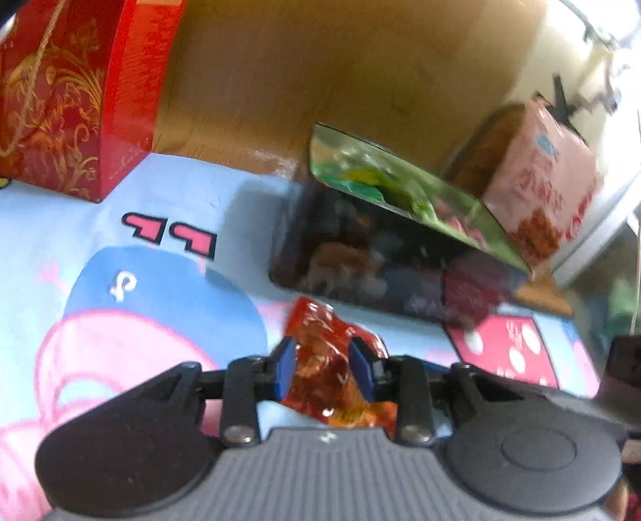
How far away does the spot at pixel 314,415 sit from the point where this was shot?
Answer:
Roughly 14.7 cm.
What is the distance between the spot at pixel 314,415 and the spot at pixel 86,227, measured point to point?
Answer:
Roughly 19.8 cm.
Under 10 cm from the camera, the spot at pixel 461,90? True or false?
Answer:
False.
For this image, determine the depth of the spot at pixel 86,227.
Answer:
Roughly 16.0 cm.
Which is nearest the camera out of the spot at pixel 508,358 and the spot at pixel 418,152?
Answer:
The spot at pixel 508,358.
